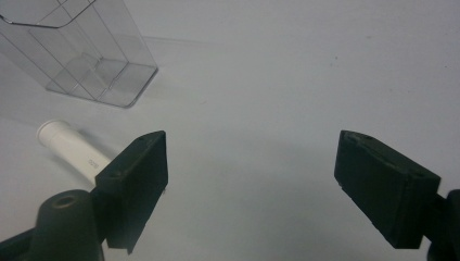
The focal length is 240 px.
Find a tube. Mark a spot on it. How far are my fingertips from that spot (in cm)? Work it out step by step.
Where the fingertips would meet: pixel (248, 144), depth: about 11.2 cm
Tube: pixel (67, 147), depth: about 18.1 cm
Forward = object depth - fingertip depth = 18.1 - 11.2 = 6.9 cm
Right of the fingertips: about -13.4 cm
Down from the fingertips: about 0.7 cm
Distance = sqrt(forward^2 + right^2 + down^2) = sqrt(6.9^2 + (-13.4)^2 + 0.7^2) = 15.1 cm
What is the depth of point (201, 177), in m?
0.173
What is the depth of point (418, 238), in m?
0.067
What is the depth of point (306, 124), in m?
0.182
